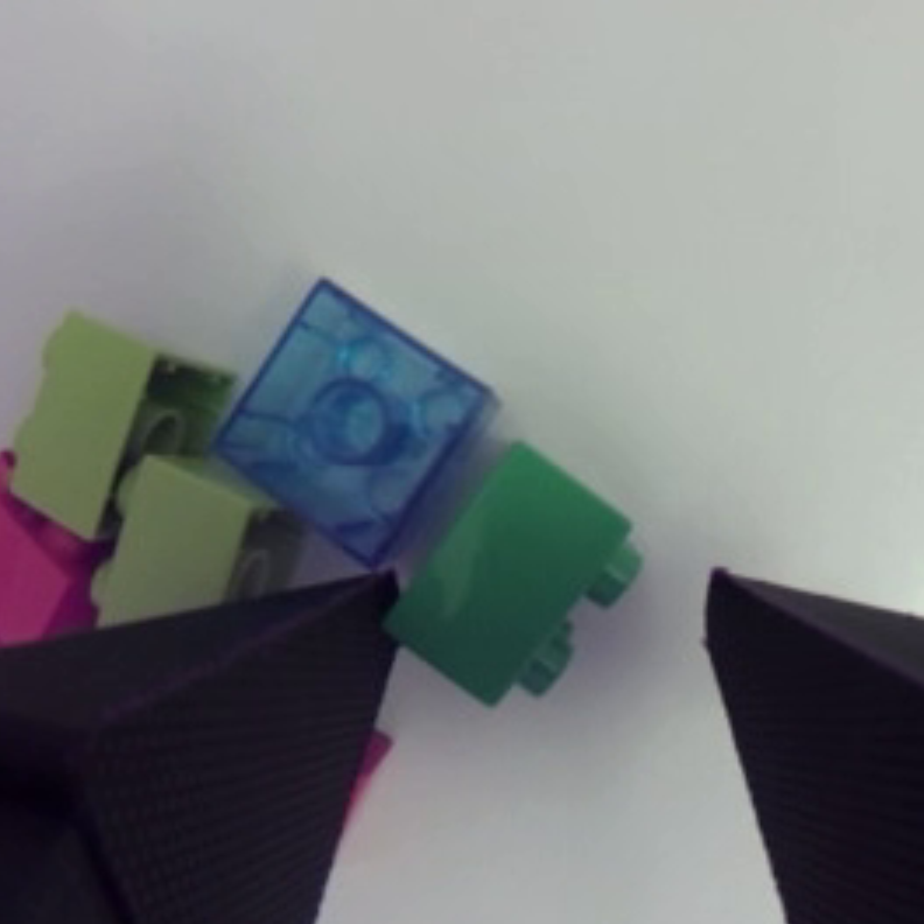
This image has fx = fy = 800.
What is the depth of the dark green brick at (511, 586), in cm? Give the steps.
True size ≈ 3.3 cm
Endpoints: (445, 676), (585, 488)
Size in pixels = √((585 − 445)² + (676 − 488)²) = 234 px
Depth = focal length × true size ÷ size in pixels = 800 × 3.3 ÷ 234 = 11.3 cm
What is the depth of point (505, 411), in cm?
13.4
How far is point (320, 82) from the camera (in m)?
0.143
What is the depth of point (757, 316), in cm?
13.5
